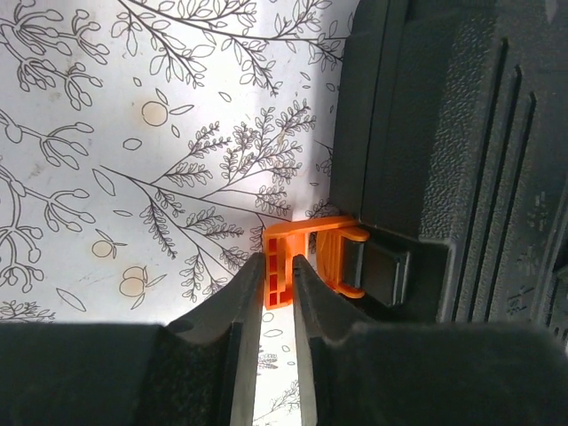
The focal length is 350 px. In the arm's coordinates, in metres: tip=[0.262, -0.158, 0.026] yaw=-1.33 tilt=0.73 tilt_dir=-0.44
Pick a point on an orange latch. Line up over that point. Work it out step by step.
Orange latch: pixel (287, 240)
Going straight down, the gripper lands at: (276, 260)
Offset right in the picture ≈ 0.005 m
Offset up in the picture ≈ 0.008 m
Picture right, in the arm's axes = (cos(yaw), sin(yaw)) = (cos(-1.33), sin(-1.33)) = (0.238, -0.971)
Picture up, in the arm's axes = (-sin(yaw), cos(yaw)) = (0.971, 0.238)
Move = offset right · picture right + offset up · picture up = 0.005 · (0.238, -0.971) + 0.008 · (0.971, 0.238) = (0.009, -0.003) m
Goal = tip + move = (0.262, -0.158) + (0.009, -0.003) = (0.271, -0.161) m
Distance to move = √(0.009² + (-0.003)²) = 0.009 m
Already lined up (within 0.02 m)? 0.009 < 0.02, so yes
